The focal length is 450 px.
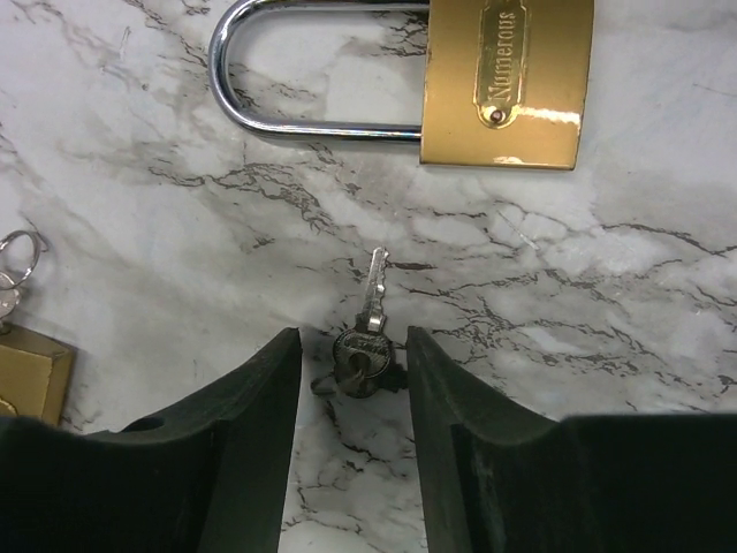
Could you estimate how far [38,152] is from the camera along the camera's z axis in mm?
163

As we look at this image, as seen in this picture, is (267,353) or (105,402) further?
(105,402)

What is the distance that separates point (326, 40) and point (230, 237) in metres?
0.073

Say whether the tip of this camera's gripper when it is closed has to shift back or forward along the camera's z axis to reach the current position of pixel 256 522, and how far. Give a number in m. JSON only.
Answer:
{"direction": "back", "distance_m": 0.063}

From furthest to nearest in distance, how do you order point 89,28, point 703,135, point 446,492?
point 89,28 > point 703,135 > point 446,492

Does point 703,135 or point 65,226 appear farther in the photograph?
point 65,226

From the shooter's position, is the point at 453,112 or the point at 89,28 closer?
the point at 453,112

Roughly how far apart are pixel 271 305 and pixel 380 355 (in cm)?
4.2

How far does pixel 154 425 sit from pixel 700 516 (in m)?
0.074

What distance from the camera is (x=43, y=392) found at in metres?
0.156

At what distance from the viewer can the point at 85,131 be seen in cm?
16.0

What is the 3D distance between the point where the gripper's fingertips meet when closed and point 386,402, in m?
0.027

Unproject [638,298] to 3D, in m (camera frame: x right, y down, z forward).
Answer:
(0.085, 0.006, 0.143)

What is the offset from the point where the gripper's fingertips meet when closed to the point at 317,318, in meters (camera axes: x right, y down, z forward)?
(-0.013, -0.006, 0.007)

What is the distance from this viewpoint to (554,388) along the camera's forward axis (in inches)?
5.85

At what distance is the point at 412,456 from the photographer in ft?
0.515

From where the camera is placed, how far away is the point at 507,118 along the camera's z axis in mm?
128

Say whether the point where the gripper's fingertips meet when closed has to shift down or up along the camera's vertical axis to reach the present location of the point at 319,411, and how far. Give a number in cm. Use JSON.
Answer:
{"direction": "down", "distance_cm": 2.7}

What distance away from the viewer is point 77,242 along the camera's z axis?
0.165m

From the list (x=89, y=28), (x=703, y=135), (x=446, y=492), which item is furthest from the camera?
(x=89, y=28)

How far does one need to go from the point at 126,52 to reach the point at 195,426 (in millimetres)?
143

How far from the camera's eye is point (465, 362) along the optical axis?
5.96 inches

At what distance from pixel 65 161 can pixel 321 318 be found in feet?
0.360

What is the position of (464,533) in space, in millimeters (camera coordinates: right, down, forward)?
(14, 38, 66)

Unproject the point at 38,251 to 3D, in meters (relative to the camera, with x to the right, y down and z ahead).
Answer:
(-0.123, -0.010, 0.164)

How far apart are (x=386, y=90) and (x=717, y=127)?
0.333 ft

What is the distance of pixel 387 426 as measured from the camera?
0.157 meters
